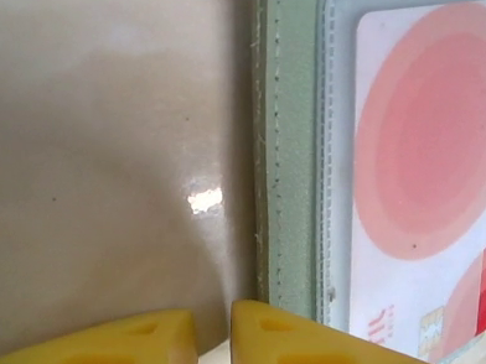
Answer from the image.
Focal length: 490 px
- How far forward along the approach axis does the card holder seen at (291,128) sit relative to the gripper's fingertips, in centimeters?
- 0.7 centimeters
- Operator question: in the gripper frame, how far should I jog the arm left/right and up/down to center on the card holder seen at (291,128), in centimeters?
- Right 1.4 centimeters; up 3.8 centimeters
